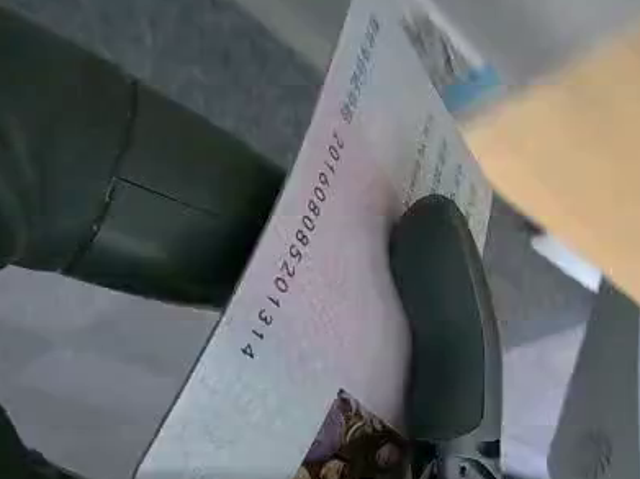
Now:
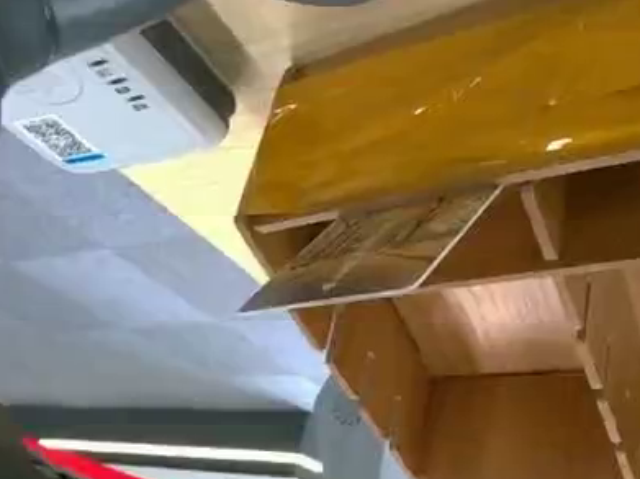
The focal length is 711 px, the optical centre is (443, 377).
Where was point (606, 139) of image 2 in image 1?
out of view
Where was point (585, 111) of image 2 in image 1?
out of view
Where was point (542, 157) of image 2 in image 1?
out of view
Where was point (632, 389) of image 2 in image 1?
out of view
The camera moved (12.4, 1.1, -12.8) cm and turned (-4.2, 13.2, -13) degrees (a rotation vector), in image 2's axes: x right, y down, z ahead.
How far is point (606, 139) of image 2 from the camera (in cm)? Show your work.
Same point in image 1: out of view, so can't triangulate
Estimated depth ≈ 17.0 cm
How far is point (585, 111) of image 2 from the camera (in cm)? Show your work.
Same point in image 1: out of view, so can't triangulate
Estimated depth ≈ 17.6 cm
